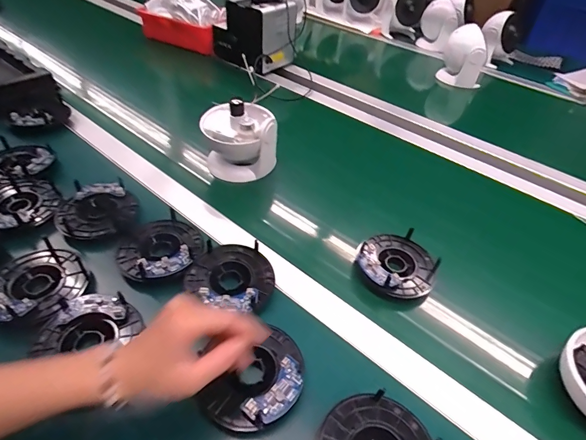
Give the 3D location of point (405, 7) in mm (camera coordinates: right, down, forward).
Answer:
(353, -665, 1139)

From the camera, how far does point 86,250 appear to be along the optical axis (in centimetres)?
46.6

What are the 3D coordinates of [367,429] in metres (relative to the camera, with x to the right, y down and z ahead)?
(0.066, 0.186, 0.323)

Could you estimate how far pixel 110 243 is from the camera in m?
0.468

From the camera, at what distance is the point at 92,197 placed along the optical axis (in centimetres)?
51.4

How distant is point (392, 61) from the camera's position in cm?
126.8

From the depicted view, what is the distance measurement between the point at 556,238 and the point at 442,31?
681mm

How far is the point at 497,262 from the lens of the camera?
2.930 feet

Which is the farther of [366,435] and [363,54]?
[363,54]

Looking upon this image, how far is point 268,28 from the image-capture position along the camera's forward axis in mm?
838

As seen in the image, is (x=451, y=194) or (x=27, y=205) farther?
(x=451, y=194)

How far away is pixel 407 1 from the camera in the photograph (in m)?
1.124

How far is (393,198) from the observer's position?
3.325 feet

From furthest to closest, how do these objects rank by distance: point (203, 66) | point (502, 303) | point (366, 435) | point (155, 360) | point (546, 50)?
1. point (546, 50)
2. point (203, 66)
3. point (502, 303)
4. point (366, 435)
5. point (155, 360)

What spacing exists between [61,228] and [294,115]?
576 mm

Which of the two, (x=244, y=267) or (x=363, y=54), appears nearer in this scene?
(x=244, y=267)

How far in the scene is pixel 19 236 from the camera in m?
0.467

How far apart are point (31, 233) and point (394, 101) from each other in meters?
1.219

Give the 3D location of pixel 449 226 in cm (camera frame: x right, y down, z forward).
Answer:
(41.5, 1.6, 96.5)

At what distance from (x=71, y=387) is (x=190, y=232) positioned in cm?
24.4

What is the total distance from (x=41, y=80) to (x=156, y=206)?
446mm

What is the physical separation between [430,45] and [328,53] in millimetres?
374

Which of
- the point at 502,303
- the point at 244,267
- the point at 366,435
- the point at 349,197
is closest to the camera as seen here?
the point at 366,435
